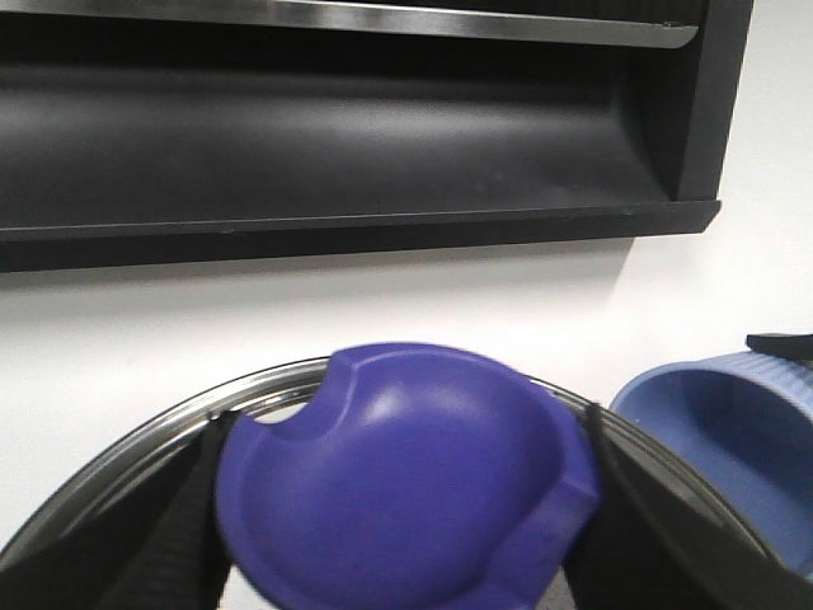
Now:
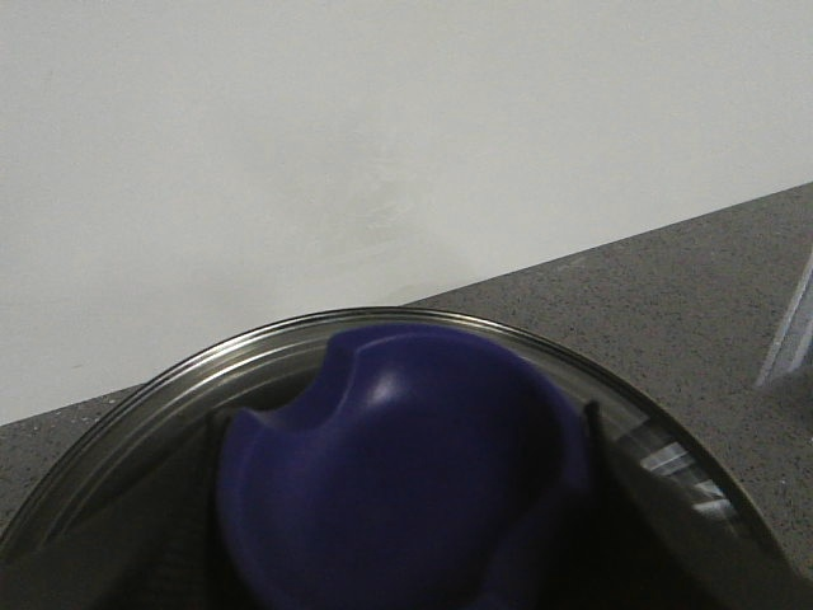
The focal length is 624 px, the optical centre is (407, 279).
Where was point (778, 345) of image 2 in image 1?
out of view
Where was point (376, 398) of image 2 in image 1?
moved
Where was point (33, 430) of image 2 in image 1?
out of view
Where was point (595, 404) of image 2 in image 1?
on the gripper
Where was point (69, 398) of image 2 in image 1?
out of view
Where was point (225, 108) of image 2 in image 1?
hidden
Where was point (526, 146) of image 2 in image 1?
hidden
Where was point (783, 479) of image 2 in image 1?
out of view
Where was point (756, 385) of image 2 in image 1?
out of view
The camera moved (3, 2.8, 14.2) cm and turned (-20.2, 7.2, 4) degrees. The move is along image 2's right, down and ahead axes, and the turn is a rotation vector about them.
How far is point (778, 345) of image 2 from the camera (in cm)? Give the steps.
Match in image 1: out of view, so can't triangulate
Depth by eye ≈ 40.3 cm
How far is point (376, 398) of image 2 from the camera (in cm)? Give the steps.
Match in image 1: it moved, so can't triangulate
Depth by eye ≈ 11.3 cm
